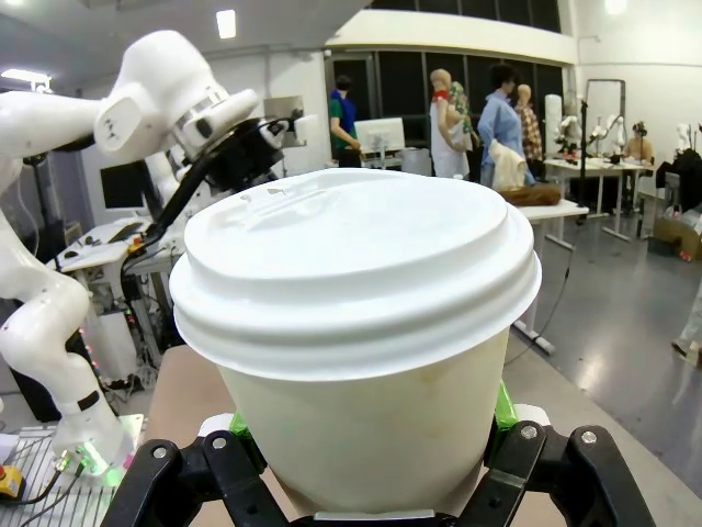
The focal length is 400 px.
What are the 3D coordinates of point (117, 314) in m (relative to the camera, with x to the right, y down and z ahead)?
(-1.388, 0.245, 2.100)

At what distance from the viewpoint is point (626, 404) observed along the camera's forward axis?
1612 mm

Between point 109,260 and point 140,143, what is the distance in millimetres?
1811

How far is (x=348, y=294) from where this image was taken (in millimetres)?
62

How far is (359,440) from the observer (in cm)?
7.4

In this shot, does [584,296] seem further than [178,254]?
Yes

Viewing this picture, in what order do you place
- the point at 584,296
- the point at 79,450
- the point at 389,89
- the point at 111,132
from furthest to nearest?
1. the point at 389,89
2. the point at 584,296
3. the point at 79,450
4. the point at 111,132

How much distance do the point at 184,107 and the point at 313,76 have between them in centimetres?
562.6

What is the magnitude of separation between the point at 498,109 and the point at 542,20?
4.81 meters

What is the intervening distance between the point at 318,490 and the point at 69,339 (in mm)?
816

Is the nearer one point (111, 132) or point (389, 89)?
point (111, 132)

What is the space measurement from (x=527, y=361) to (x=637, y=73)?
17.174ft

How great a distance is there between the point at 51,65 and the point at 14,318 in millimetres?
4412

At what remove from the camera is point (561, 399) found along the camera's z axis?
1.71 meters

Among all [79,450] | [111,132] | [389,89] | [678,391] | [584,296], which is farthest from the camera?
[389,89]

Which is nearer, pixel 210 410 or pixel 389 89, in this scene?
pixel 210 410

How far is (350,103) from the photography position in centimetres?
412.9

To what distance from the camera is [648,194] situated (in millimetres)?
4265

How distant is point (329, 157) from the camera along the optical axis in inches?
220.53

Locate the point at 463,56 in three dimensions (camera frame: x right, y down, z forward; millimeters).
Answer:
(1813, -3482, 5598)

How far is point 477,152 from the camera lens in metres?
3.21

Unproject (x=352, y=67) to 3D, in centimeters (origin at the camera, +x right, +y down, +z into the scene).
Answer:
(3.1, -306.9, 542.9)

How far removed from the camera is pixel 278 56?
5.12 m
